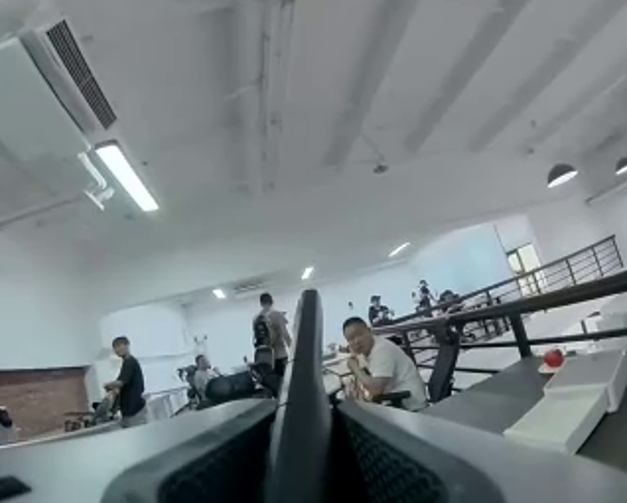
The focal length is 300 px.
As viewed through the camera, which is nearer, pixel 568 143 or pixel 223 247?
pixel 223 247

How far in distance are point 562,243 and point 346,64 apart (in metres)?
6.356

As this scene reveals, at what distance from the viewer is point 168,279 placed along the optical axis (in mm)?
4275

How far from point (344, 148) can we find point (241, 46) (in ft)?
8.368

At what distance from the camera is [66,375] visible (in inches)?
119.92

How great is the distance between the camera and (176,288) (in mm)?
4277

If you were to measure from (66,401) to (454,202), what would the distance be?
278.58 inches

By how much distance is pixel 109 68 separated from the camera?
2.029 meters

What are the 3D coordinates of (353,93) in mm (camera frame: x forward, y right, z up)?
(3528, 516, 2017)

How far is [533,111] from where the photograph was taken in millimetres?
4474

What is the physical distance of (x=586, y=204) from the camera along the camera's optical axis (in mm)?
6026

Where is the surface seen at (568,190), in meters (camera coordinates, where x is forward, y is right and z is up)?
(6.007, 6.353, 1.549)

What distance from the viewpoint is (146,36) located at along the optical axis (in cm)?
193.0

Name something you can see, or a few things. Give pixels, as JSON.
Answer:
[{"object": "remote", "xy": [292, 488]}, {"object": "white container", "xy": [576, 401]}]

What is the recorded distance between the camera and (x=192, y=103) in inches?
109.93

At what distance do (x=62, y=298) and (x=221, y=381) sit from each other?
3037 millimetres

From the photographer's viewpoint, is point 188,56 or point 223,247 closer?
point 188,56

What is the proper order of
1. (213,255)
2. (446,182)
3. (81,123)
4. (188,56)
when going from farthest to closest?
(446,182) → (213,255) → (188,56) → (81,123)
